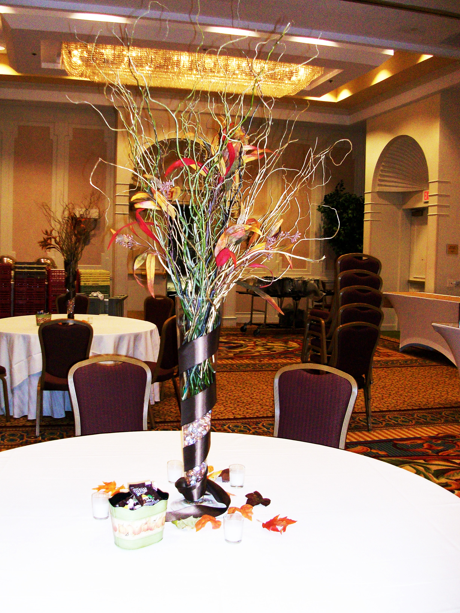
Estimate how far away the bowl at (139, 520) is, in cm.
156.9
